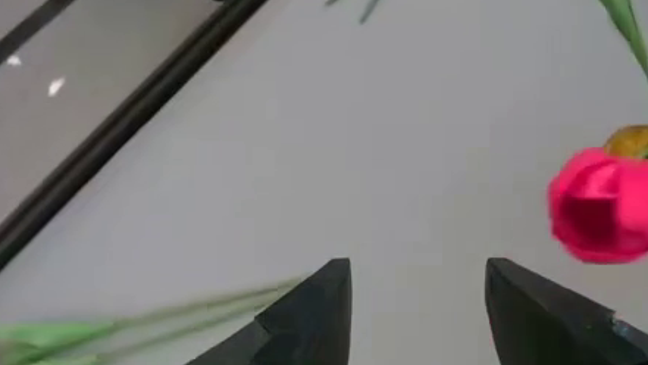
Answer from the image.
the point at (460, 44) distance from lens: 18.7 inches
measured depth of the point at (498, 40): 18.6 inches
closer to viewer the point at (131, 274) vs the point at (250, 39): The point at (131, 274)
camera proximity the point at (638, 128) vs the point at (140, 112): The point at (638, 128)
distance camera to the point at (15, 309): 15.8 inches
